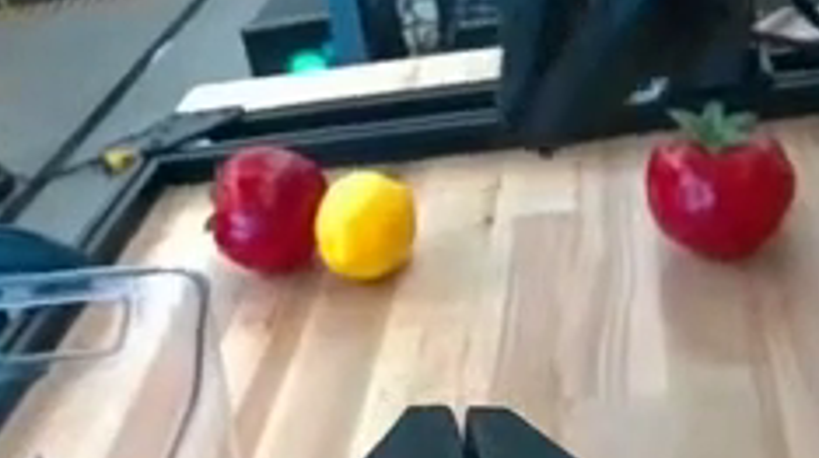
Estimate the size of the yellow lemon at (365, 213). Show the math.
Actual size: about 5.5 cm
Edge pixels: (365, 173), (365, 277)
Size in the image = 277 - 173 = 104 px
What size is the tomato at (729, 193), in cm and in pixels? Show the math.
Actual size: about 6.6 cm
Edge pixels: (661, 144), (777, 228)
Size in the image = sqrt((777 - 661)^2 + (228 - 144)^2) = 143 px
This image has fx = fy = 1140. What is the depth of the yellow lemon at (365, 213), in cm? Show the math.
Depth = focal length * actual size / size in the image = 1140 * 5.5 / 104 = 60.3 cm
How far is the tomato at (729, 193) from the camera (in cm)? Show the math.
Depth = focal length * actual size / size in the image = 1140 * 6.6 / 143 = 52.6 cm
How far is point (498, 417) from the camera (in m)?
0.102
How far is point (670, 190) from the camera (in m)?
0.535
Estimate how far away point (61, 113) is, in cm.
346.7
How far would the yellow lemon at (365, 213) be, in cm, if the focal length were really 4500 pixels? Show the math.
Depth = focal length * actual size / size in the image = 4500 * 5.5 / 104 = 238.0 cm
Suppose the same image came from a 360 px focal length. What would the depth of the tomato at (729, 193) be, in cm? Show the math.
Depth = focal length * actual size / size in the image = 360 * 6.6 / 143 = 16.6 cm
